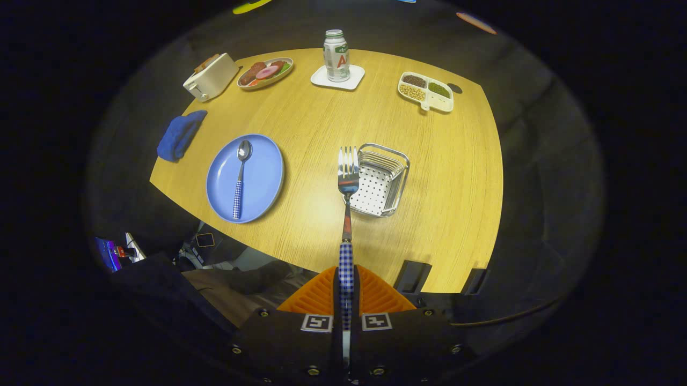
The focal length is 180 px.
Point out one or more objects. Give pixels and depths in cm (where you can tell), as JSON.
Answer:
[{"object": "divided snack tray", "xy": [426, 90], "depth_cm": 34.4}, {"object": "blue cloth", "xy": [179, 135]}, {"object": "wooden table", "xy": [456, 177], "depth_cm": 31.6}, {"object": "blue plate", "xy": [263, 185], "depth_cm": 32.8}, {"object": "toaster", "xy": [211, 76]}, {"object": "food plate", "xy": [265, 72]}]

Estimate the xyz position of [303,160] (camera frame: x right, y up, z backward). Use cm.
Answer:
(-8.9, 9.3, -33.9)

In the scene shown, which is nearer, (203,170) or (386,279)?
(386,279)

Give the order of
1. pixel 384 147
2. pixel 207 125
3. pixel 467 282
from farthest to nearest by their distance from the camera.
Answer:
pixel 207 125, pixel 467 282, pixel 384 147

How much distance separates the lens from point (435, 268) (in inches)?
11.34

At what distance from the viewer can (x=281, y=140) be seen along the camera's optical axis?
1.147 feet

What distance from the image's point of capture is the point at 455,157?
1.059ft

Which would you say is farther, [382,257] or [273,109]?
[273,109]

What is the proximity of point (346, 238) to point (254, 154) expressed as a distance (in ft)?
1.05

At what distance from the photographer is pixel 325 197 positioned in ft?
1.07

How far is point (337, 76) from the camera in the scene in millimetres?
347

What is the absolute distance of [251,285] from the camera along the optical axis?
1.285ft

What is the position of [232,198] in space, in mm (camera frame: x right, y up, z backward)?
(-248, 4, -323)

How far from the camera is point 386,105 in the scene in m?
0.35

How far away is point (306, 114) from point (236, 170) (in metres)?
0.22

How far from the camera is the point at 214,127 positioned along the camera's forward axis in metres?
0.37

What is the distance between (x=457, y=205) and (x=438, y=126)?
0.699 ft

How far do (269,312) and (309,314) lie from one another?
21 mm
